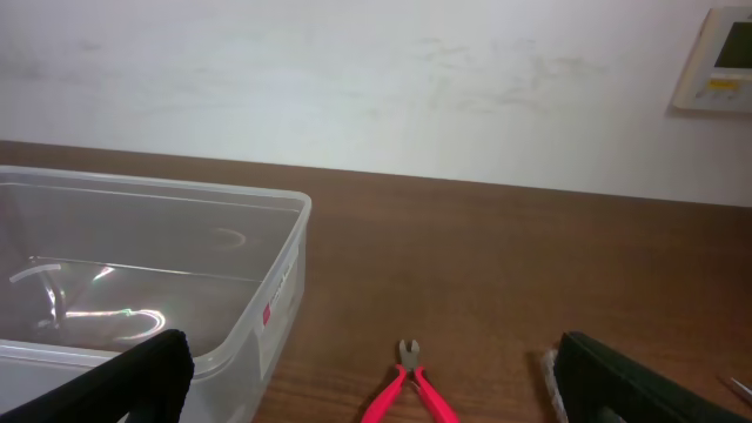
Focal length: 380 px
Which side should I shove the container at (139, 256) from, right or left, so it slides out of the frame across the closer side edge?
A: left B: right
B
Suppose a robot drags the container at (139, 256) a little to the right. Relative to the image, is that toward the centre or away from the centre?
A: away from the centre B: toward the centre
B
